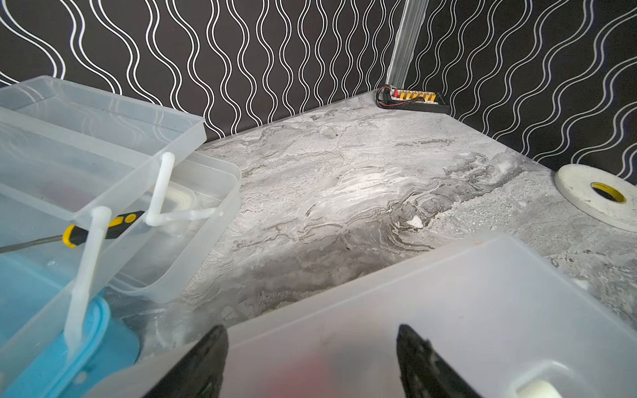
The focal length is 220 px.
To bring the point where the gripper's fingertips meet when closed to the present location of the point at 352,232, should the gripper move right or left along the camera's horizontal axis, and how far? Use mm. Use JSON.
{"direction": "right", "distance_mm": 48}

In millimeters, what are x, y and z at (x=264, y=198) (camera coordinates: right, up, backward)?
(-68, -12, -304)

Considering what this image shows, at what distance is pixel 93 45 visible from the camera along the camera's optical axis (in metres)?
0.28

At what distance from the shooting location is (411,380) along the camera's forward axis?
0.08 meters

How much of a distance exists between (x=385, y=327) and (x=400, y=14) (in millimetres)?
645

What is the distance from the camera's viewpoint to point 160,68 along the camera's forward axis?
0.34m

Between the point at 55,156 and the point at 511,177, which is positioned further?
the point at 511,177

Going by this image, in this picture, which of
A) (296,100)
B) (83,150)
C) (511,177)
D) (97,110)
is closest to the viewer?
(83,150)

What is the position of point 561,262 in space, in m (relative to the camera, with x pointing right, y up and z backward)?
(0.294, -0.082, -0.265)

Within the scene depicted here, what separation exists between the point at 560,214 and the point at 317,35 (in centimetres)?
48.3

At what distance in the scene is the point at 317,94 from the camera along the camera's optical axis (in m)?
0.52

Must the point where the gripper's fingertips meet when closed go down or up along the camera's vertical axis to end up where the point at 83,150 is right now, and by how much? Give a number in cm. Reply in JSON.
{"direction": "up", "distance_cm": 8.1}

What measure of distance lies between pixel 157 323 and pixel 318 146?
295mm

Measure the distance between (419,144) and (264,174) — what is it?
0.908 ft

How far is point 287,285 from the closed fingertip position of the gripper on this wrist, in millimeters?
151

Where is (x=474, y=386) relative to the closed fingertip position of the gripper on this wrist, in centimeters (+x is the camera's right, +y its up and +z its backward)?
(7.8, -4.0, -1.4)

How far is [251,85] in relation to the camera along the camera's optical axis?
0.43 m

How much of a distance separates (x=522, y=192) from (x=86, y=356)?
0.50 meters

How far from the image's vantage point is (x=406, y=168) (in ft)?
1.16

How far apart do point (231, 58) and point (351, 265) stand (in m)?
0.37

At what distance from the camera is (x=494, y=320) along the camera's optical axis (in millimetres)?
118

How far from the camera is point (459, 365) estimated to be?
11.5cm

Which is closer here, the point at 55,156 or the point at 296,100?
the point at 55,156

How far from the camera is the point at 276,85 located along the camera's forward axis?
0.46 metres

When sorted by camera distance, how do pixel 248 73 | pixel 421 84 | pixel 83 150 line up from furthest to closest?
pixel 421 84, pixel 248 73, pixel 83 150

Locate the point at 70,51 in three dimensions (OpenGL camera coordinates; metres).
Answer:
(-0.304, 0.160, -0.276)
